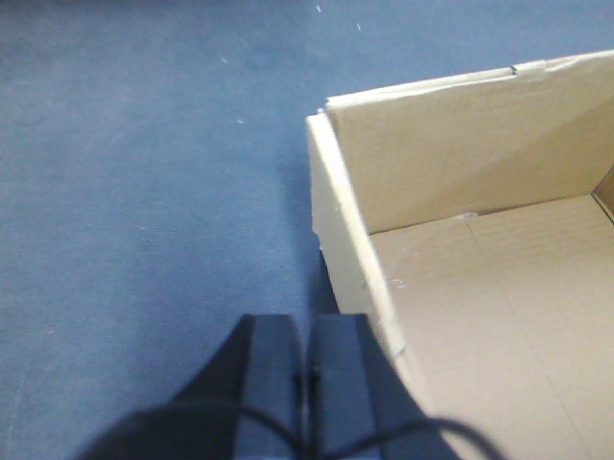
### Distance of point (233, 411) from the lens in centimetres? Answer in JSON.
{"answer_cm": 6.9}

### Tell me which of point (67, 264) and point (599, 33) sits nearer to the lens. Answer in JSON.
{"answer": "point (67, 264)"}

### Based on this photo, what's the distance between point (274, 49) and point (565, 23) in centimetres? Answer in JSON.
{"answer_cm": 45.0}

